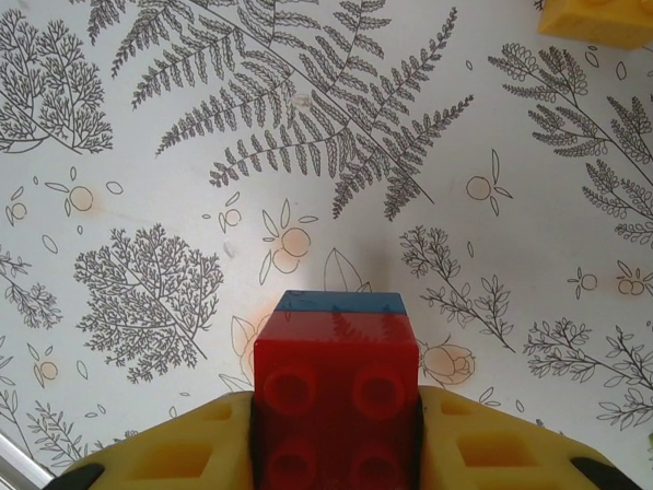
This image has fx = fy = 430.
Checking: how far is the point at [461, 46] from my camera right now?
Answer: Roughly 14.1 cm
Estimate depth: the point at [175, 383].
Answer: Roughly 16.8 cm
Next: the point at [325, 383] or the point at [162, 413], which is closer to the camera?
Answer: The point at [325, 383]
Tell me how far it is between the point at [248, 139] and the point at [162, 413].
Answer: Roughly 11.4 cm
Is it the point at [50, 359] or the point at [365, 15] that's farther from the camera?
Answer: The point at [50, 359]
